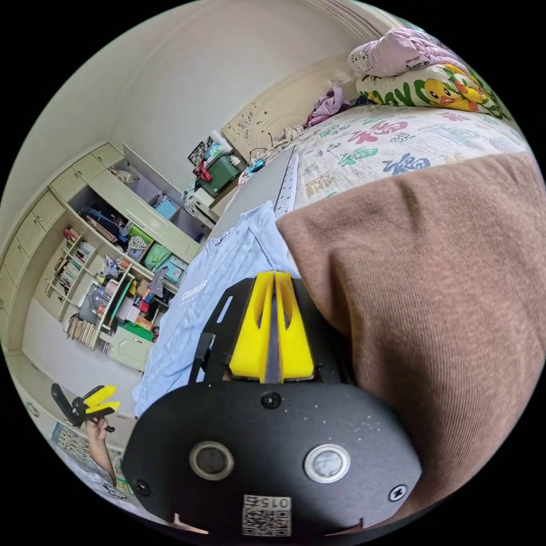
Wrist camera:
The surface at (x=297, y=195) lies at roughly 21.7 inches from the camera.
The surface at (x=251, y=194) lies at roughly 42.6 inches from the camera.
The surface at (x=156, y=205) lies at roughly 126.5 inches from the camera.
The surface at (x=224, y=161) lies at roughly 91.2 inches from the camera.
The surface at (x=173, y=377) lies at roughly 15.2 inches from the camera.
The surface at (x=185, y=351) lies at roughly 16.7 inches from the camera.
